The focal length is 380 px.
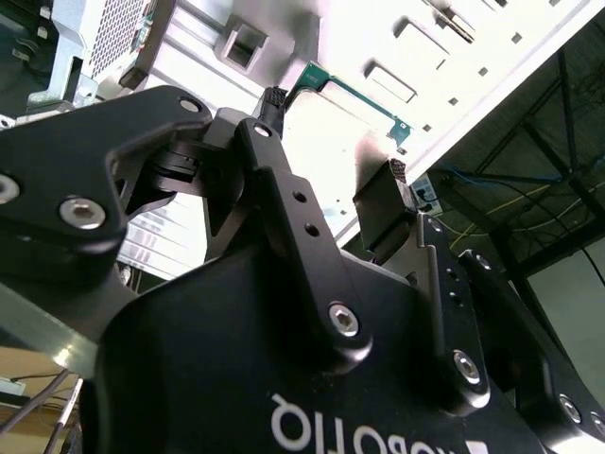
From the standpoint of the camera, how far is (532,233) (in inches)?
64.65

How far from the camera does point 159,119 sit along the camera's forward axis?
0.094m

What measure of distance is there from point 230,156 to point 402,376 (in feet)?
0.247

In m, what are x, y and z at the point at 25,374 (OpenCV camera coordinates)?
(-0.891, 0.480, 1.197)

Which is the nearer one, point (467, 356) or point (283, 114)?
point (467, 356)

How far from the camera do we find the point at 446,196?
4.967 feet

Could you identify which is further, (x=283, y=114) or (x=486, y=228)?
(x=486, y=228)

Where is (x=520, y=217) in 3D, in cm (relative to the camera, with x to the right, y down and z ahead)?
(94.2, -3.7, 159.3)

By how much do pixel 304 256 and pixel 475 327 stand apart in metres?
0.047

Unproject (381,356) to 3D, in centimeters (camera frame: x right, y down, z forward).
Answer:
(1.7, 2.7, 7.8)

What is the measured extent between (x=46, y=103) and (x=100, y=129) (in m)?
0.243

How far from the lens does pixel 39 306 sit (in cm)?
5.9

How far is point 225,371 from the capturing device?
0.196ft

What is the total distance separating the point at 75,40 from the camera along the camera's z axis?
0.233 meters

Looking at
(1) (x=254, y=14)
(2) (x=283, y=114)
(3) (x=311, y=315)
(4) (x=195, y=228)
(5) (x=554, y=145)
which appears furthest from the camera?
(5) (x=554, y=145)

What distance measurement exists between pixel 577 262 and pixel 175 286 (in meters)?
1.569

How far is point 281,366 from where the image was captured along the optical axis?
65 millimetres

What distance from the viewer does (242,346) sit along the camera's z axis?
0.212 ft

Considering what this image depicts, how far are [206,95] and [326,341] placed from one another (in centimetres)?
39.9

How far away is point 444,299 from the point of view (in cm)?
9.3

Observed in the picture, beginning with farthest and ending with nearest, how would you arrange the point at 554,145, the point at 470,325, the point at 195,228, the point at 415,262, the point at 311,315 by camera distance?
the point at 554,145, the point at 195,228, the point at 415,262, the point at 470,325, the point at 311,315

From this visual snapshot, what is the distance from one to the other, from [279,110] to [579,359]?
145.7cm

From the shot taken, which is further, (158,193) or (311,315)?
(158,193)
